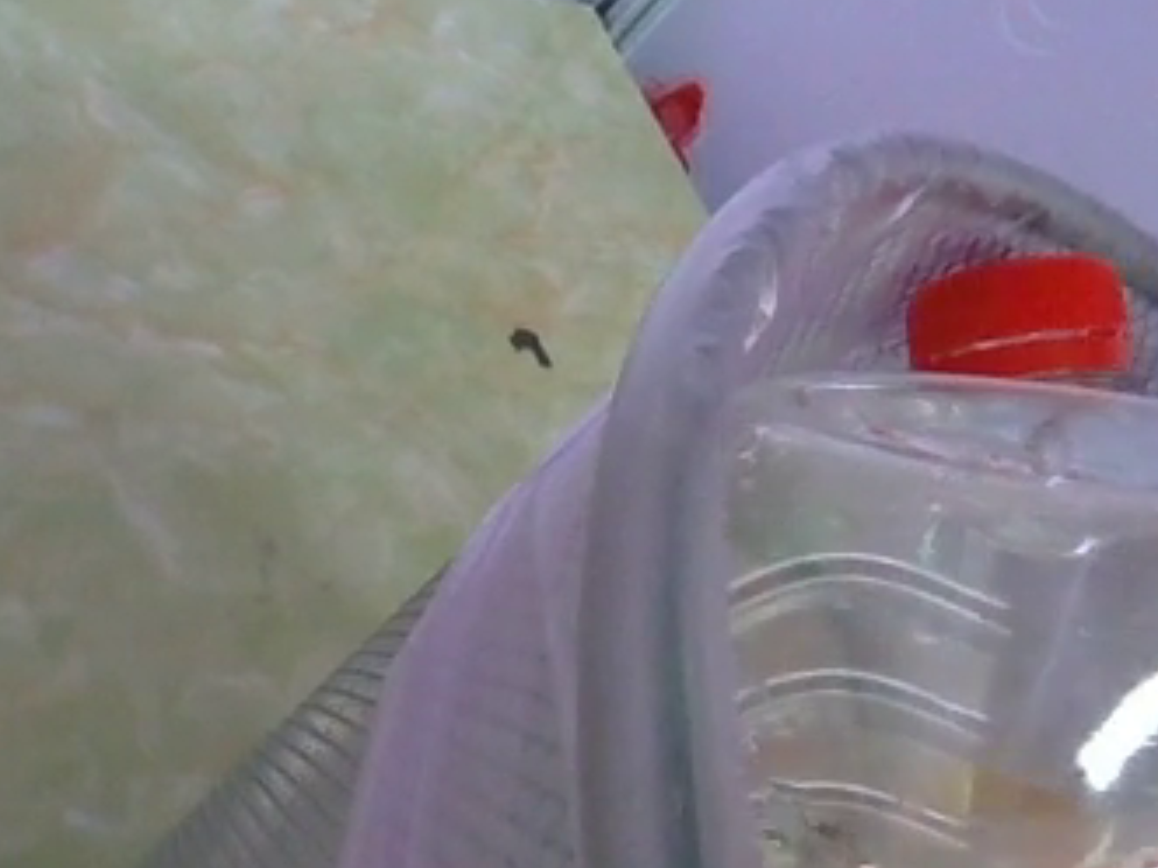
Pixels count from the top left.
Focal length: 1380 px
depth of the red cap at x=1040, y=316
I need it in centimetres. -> 19.2cm
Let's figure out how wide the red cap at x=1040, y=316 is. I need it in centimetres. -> 1.7cm
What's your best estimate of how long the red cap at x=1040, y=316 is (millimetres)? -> 30mm
